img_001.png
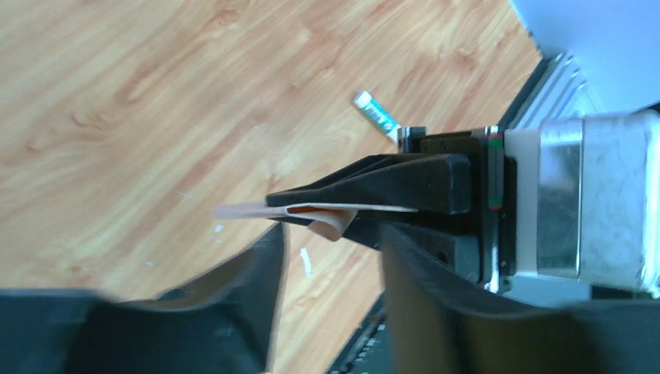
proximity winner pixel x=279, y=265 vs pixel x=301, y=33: pixel x=279, y=265
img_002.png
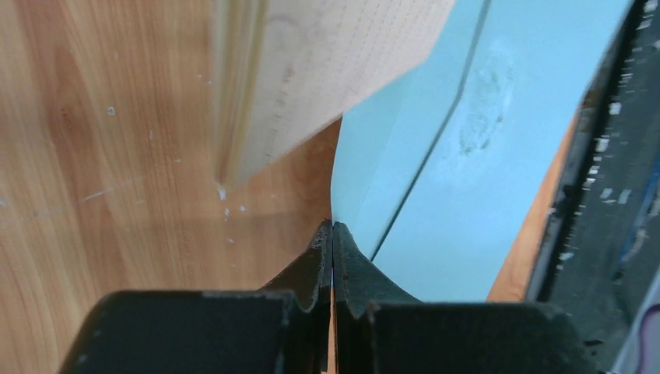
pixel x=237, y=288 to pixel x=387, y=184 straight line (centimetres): 10
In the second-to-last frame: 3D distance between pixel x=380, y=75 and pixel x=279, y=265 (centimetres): 37
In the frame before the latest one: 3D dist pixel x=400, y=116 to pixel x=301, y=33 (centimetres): 17
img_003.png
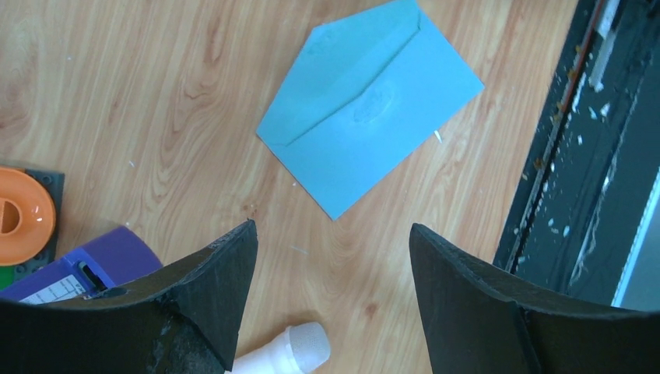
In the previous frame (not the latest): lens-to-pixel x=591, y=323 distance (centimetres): 30
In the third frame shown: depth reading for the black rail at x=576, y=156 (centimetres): 37
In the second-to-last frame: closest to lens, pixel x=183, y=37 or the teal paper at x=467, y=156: pixel x=183, y=37
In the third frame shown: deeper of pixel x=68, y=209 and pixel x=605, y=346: pixel x=68, y=209
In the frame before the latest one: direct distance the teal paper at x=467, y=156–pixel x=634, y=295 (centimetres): 25
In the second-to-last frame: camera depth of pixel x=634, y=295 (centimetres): 30
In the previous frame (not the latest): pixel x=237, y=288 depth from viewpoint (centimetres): 18
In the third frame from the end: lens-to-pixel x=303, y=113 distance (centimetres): 39
